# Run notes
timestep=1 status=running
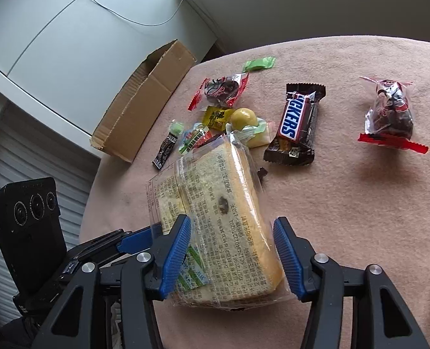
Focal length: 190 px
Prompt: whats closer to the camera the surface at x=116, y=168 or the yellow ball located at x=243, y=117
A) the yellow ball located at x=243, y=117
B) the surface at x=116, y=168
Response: A) the yellow ball located at x=243, y=117

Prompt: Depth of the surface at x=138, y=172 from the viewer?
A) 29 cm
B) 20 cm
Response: A) 29 cm

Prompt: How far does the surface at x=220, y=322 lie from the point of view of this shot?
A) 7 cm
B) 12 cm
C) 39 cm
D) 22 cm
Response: B) 12 cm

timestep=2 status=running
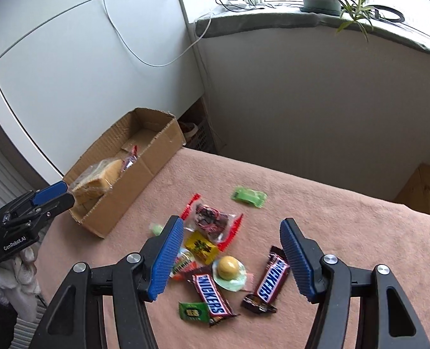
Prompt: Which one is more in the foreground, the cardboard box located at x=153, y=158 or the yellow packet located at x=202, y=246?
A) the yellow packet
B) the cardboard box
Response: A) the yellow packet

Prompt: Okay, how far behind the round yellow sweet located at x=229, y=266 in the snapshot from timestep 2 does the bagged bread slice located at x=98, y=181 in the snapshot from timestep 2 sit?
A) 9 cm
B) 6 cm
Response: B) 6 cm

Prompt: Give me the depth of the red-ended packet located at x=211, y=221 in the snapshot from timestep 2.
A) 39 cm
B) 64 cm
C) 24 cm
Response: C) 24 cm

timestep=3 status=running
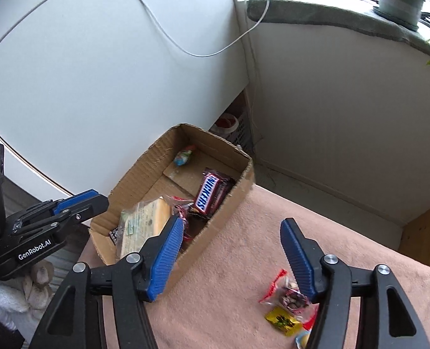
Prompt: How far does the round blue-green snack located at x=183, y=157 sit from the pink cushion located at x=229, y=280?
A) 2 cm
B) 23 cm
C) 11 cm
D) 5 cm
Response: B) 23 cm

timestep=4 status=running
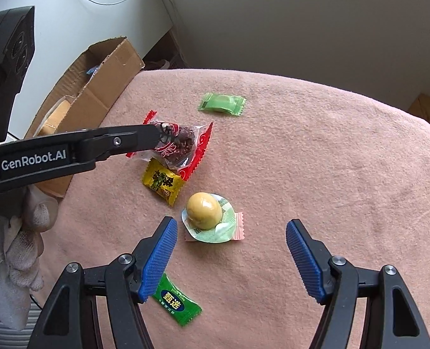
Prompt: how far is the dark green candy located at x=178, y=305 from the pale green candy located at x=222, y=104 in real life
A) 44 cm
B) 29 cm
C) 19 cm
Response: C) 19 cm

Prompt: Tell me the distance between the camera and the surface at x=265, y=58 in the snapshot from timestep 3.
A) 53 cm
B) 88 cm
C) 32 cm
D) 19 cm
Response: A) 53 cm

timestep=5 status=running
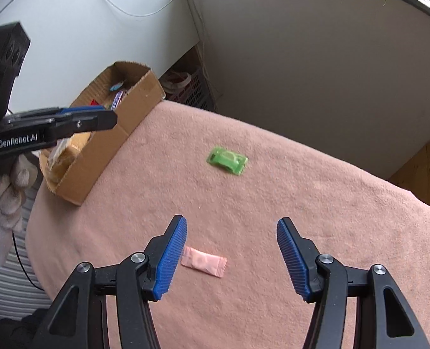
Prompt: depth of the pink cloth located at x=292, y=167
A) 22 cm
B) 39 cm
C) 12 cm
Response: A) 22 cm

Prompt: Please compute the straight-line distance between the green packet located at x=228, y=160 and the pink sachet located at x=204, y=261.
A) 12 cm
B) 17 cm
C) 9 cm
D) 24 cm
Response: A) 12 cm

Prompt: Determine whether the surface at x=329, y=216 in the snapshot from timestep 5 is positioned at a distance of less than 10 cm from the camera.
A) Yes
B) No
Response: B) No

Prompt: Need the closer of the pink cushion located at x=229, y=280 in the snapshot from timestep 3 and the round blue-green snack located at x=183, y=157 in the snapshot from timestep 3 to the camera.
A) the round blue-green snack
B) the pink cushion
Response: B) the pink cushion

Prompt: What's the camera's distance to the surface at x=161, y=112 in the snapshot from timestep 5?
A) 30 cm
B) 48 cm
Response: A) 30 cm

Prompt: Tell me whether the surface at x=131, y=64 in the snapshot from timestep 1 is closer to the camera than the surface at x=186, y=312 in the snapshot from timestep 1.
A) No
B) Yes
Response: A) No

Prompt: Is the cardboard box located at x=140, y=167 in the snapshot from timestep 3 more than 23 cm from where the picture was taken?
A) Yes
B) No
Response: A) Yes

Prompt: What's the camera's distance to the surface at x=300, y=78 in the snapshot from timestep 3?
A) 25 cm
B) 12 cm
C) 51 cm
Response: C) 51 cm

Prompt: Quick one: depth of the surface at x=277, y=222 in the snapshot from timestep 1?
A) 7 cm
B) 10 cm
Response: B) 10 cm

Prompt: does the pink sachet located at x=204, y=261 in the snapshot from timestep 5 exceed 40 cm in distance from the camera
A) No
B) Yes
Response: A) No

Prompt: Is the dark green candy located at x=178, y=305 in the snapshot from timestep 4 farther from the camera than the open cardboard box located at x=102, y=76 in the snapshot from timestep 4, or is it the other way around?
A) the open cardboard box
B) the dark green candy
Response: A) the open cardboard box

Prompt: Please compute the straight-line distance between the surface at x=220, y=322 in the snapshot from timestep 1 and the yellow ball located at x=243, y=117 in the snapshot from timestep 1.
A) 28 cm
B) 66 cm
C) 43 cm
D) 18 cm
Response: D) 18 cm

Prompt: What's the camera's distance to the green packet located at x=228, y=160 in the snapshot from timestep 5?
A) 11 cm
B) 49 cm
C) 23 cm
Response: C) 23 cm

